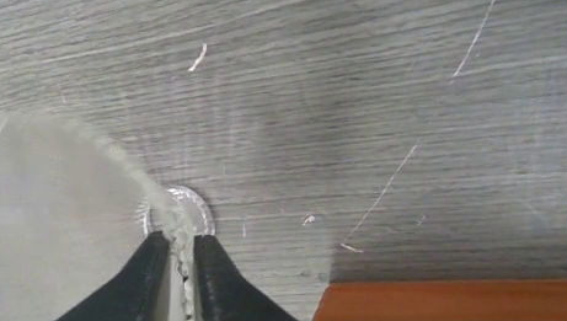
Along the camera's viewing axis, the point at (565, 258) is 18.4 centimeters out.
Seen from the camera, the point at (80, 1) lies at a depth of 20.5 centimeters.
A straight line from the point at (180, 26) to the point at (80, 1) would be 4.5 centimeters long.
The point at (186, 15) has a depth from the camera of 19.6 centimeters.
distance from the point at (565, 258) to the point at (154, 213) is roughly 13.9 centimeters
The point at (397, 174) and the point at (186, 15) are 9.5 centimeters apart.
